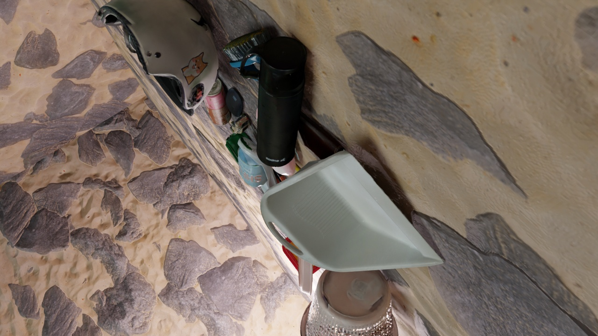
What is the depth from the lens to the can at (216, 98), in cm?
109.6
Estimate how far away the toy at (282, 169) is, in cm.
88.3
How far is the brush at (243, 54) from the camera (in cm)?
65.8
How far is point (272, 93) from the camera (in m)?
0.619
